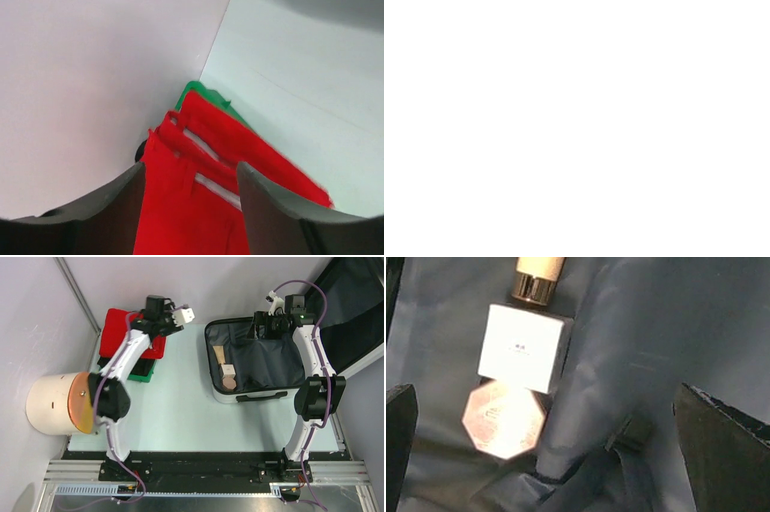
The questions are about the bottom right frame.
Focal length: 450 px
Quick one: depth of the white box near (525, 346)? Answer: 13.5 inches, roughly.
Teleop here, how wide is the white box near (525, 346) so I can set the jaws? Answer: Somewhere near 2.5 inches.
